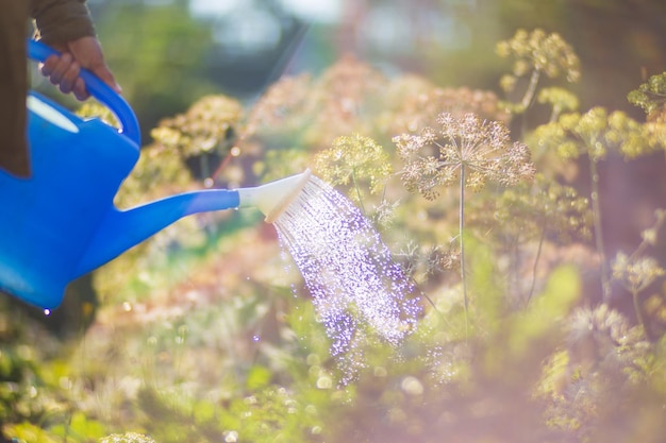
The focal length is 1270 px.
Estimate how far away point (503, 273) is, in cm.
177.6
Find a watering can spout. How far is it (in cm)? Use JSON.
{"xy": [179, 208], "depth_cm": 141.9}
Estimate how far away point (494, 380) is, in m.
1.72
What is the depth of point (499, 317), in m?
1.74
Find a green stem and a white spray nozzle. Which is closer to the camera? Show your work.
Green stem: pixel (463, 251), depth ≈ 168.1 cm
White spray nozzle: pixel (273, 194), depth ≈ 145.5 cm
Compare the depths: 145.5 < 168.1
Answer: white spray nozzle
